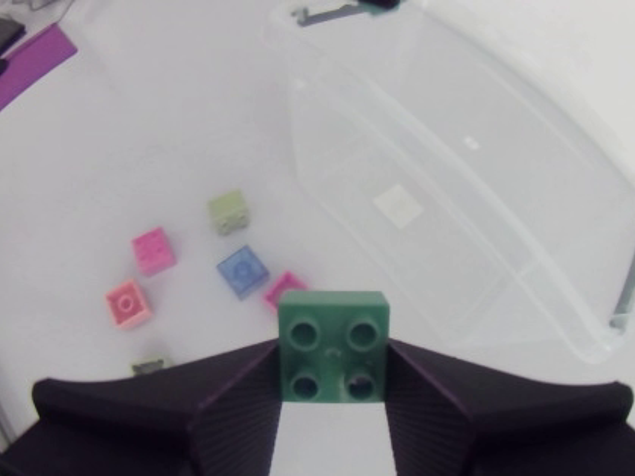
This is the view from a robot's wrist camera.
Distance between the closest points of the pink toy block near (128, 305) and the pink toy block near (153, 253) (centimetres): 1.2
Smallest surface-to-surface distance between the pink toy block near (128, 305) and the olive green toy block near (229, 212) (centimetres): 8.2
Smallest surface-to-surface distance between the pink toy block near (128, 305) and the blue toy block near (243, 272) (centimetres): 6.6
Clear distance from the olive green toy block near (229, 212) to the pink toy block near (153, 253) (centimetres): 4.2
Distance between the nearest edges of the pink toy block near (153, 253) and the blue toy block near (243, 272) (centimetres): 4.4
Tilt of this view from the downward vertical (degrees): 26
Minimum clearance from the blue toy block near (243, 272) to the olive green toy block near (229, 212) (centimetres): 2.5
